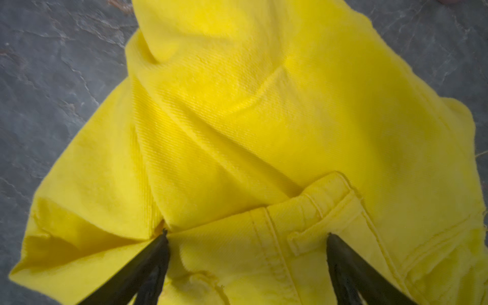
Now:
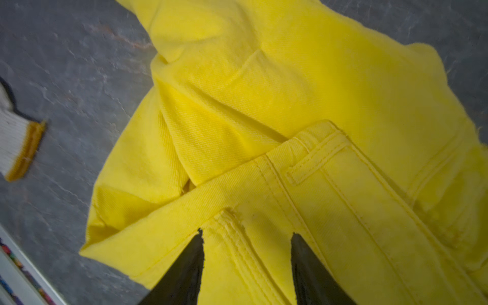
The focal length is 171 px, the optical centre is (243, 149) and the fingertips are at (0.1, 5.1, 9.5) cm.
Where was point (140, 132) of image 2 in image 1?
[105, 136]
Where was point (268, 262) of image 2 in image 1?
out of view
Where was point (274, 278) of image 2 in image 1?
out of view
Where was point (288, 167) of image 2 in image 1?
[295, 231]
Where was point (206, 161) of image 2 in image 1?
[188, 205]
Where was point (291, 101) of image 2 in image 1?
[307, 141]
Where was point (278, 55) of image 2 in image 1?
[304, 79]
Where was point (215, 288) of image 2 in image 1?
out of view
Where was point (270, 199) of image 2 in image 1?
[264, 268]
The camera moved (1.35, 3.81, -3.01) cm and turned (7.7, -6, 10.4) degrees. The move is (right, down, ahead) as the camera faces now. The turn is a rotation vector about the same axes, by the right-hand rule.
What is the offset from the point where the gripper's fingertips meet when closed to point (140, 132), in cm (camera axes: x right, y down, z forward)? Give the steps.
Same point in image 1: (105, 136)
Lens distortion: small
With the camera's turn undone = (105, 136) rotated by (-7.7, 6, -10.4) degrees = (133, 181)
Parallax in y = 181 − 132 = 49 px
Pixels from centre = 181 − 149 = 32 px
Depth = (focal length × move down − pixels from centre × move ahead) ÷ parallax = (171 × 3.81 − 32 × (-3.01)) ÷ 49 = (651.51 − (-96.32)) ÷ 49 = 747.83 ÷ 49 = 15.3 cm
Right of the camera = (x − centre x) × depth ÷ focal length = (140 − 243) × 15.3 ÷ 171 = -9.2 cm
Down from the camera = (y − centre y) × depth ÷ focal length = (132 − 149) × 15.3 ÷ 171 = -1.5 cm
From the fingertips = (right, down, depth) − fingertips = (-9.2, -1.5, 15.3) − (0.1, 5.1, 9.5) = (-9.3, -6.6, 5.8) cm
Would the fingertips close on that exact spot? no
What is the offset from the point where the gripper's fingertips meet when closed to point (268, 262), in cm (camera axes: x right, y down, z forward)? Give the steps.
Same point in image 1: out of view, so can't triangulate
Depth ≈ 11.9 cm
Right of the camera ≈ 1.7 cm
Down from the camera ≈ 7.3 cm
From the fingertips = (right, down, depth) − fingertips = (1.7, 7.3, 11.9) − (0.1, 5.1, 9.5) = (1.6, 2.2, 2.4) cm
Would the fingertips close on that exact spot? no
